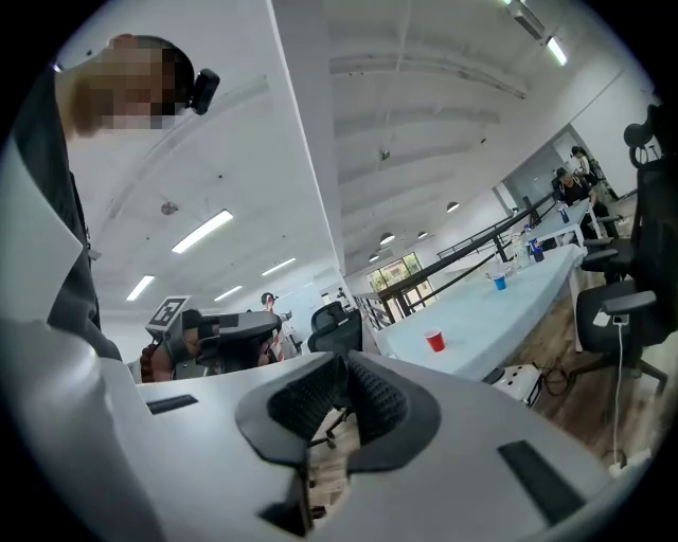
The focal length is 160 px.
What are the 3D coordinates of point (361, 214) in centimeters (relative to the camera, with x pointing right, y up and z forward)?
(67.3, 200.9, 533.7)

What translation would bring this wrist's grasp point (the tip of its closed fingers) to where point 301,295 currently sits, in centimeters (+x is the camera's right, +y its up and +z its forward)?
(-162.3, -89.4, 609.6)

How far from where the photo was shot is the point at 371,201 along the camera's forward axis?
485.7cm

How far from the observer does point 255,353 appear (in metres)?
0.197

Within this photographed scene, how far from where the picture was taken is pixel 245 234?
398.9 cm

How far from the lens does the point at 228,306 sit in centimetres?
650.4

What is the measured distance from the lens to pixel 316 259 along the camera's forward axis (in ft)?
21.592

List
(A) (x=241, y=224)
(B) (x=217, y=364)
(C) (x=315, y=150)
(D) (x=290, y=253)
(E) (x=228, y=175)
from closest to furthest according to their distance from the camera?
(B) (x=217, y=364)
(C) (x=315, y=150)
(E) (x=228, y=175)
(A) (x=241, y=224)
(D) (x=290, y=253)

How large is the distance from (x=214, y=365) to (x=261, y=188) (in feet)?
12.005

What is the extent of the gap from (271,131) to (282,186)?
1.263m

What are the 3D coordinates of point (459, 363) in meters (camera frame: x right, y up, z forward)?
(0.396, -0.311, 0.427)

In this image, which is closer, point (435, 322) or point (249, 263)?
point (435, 322)

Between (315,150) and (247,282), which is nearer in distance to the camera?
(315,150)

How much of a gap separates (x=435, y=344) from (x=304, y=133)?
1467mm

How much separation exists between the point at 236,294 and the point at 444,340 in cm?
795.3

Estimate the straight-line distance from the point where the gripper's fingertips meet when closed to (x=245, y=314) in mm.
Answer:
152

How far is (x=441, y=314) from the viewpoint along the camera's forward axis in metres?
0.906

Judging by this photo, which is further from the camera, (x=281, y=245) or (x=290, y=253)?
(x=290, y=253)

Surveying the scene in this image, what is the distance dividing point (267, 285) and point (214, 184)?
16.047 ft

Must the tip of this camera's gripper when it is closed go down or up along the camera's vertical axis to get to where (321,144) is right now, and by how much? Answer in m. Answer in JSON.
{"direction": "up", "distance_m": 1.057}

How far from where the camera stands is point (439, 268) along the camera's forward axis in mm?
1419

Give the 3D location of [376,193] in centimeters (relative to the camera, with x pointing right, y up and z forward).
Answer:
(104.8, 242.4, 455.0)

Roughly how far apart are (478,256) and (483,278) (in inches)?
272.86

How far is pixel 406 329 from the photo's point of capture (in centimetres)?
98.7

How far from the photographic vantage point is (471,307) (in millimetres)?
745

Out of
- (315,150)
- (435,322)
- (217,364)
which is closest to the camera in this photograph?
(217,364)

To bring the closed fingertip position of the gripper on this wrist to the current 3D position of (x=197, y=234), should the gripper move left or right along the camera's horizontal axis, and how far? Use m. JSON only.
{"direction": "left", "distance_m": 2.344}
